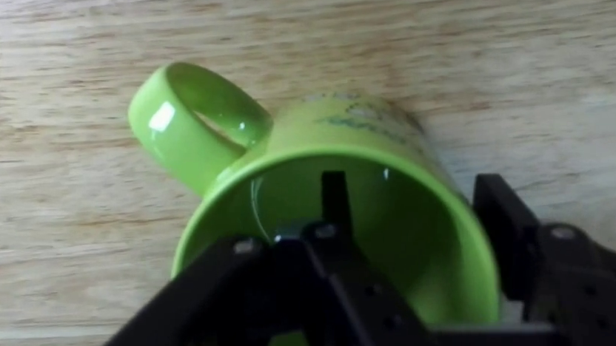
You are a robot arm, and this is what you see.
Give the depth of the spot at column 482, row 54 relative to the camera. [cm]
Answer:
Depth: 21.2 centimeters.
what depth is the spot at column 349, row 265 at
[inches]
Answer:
4.3 inches, roughly.
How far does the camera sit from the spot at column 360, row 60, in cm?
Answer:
Estimated at 21.6 centimeters.
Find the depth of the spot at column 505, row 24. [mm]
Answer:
Somewhere near 208 millimeters.
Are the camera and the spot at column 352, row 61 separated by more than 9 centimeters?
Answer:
Yes
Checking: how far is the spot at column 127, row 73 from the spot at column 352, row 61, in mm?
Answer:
Just about 93 millimeters.
